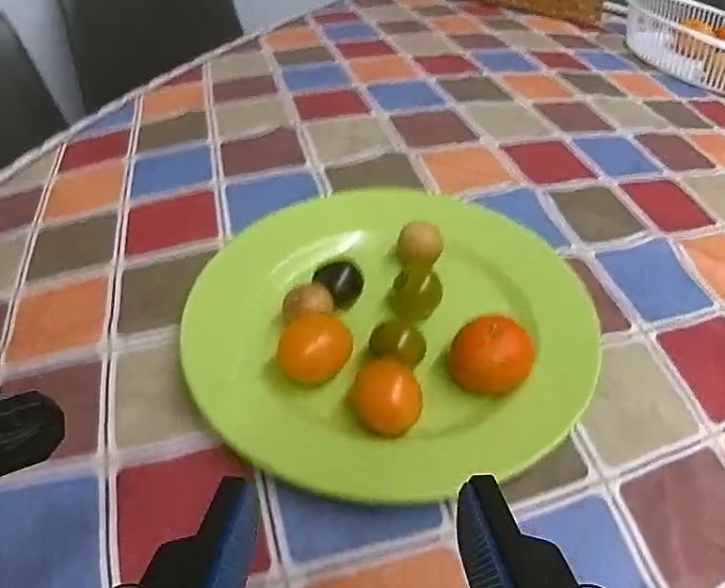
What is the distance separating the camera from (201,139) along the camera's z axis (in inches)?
19.24

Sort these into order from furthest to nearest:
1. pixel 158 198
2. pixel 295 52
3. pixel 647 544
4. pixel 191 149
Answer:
pixel 295 52, pixel 191 149, pixel 158 198, pixel 647 544

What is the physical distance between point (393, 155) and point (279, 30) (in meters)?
0.39

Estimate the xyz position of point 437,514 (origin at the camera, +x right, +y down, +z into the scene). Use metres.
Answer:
(0.033, 0.095, 0.237)

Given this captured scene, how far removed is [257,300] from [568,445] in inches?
7.17

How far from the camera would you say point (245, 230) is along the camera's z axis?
0.39 meters

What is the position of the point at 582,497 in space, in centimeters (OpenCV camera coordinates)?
(10.1, 9.2, 24.0)

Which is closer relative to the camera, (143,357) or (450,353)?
(450,353)

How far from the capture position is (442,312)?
1.050 feet

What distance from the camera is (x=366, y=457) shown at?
24.2cm

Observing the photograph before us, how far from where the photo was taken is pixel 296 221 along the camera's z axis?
0.36 metres

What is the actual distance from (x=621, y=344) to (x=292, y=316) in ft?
0.61

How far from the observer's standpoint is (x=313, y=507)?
0.24 meters

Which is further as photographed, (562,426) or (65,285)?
(65,285)

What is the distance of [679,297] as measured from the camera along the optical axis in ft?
1.11

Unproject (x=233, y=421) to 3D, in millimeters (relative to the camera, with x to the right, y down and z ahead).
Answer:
(-58, 57, 252)

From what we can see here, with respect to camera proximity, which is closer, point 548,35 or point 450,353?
point 450,353

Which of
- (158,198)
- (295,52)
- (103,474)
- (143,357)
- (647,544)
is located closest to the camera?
(647,544)

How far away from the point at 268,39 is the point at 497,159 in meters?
0.40

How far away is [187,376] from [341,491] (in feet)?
0.31

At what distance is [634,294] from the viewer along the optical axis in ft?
1.12

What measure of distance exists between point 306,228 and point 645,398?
223 mm

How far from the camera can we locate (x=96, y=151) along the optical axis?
1.601ft
